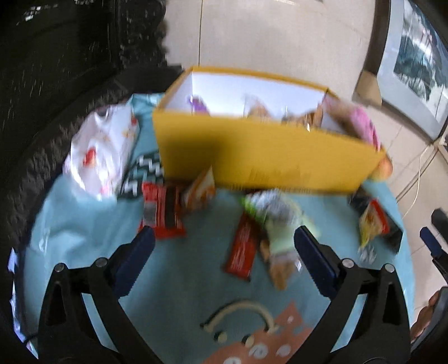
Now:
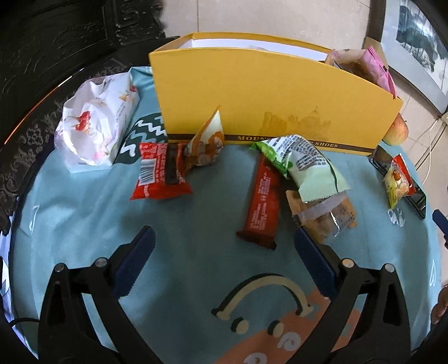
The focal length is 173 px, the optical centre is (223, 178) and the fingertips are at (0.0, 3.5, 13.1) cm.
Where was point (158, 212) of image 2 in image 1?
[159, 248]
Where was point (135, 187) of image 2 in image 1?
[139, 226]
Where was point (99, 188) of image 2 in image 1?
[106, 222]
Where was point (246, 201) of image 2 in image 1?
[230, 243]
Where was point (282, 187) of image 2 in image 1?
[258, 238]
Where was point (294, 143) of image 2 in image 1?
[272, 201]
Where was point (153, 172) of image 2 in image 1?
[154, 215]
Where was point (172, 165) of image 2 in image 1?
[171, 211]
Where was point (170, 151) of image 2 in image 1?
[169, 197]
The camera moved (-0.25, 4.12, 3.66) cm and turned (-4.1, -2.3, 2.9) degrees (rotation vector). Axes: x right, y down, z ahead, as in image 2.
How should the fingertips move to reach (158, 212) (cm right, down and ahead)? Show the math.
Match in image 1: (159, 248)
Lens distortion: too large to triangulate
Depth by eye ≈ 15.8 cm
Right of the camera ≈ -6.3 cm
Down from the camera ≈ 3.3 cm
Offset = (right, down, depth) - fingertips = (-6.3, 3.3, 15.8) - (0.0, 3.5, 13.1) = (-6.3, -0.2, 2.7) cm
Between the fingers? no
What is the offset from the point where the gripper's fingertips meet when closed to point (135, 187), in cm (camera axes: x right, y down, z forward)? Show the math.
Match in image 1: (139, 226)
Lens distortion: too large to triangulate
Depth by eye ≈ 16.0 cm
Right of the camera ≈ -9.0 cm
Down from the camera ≈ 0.9 cm
Offset = (right, down, depth) - fingertips = (-9.0, 0.9, 16.0) - (0.0, 3.5, 13.1) = (-9.0, -2.6, 2.9) cm
Between the fingers? no
